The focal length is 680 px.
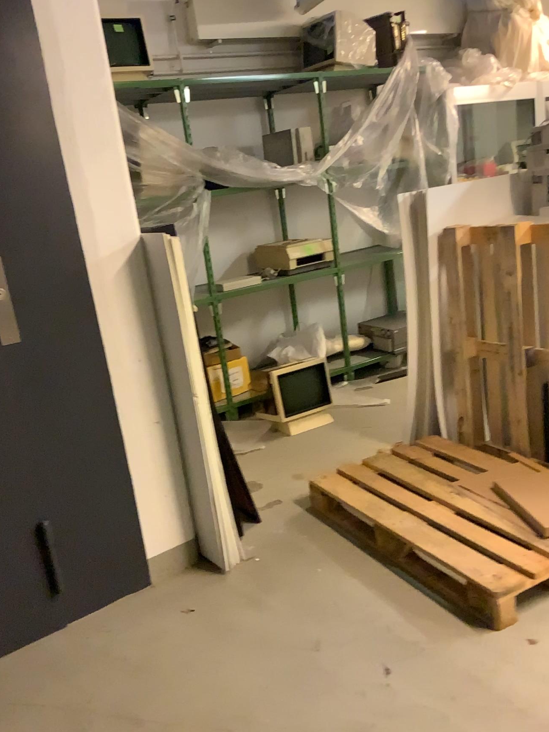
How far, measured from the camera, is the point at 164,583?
2779 millimetres

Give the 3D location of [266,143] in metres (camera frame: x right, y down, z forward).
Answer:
(-0.05, -1.53, 4.69)

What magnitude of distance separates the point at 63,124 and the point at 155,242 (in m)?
0.51

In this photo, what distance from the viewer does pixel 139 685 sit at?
2225mm

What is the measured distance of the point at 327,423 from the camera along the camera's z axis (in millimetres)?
4415

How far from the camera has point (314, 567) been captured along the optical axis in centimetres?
277

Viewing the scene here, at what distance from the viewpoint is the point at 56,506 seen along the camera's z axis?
99.2 inches

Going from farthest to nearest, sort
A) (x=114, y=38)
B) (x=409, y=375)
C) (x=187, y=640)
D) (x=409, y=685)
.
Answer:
(x=114, y=38), (x=409, y=375), (x=187, y=640), (x=409, y=685)

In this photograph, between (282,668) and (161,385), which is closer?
(282,668)

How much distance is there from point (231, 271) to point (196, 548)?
2.36 meters

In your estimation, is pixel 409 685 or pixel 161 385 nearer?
pixel 409 685

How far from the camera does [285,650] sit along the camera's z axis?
7.55 ft

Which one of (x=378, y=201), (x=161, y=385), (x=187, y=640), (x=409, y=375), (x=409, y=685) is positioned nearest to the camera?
(x=409, y=685)

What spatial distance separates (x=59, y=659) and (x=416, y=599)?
130 cm

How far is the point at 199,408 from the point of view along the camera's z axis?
266 cm

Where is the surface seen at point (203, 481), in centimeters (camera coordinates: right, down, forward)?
(-29, 47, 275)

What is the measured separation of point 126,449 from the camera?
2.65m

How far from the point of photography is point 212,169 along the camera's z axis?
416 cm

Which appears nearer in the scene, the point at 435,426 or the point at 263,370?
the point at 435,426

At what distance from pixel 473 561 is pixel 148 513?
128 cm

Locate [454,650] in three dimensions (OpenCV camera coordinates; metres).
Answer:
(0.58, 0.91, 2.17)

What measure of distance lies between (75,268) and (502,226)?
208 cm

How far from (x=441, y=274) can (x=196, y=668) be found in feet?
7.12
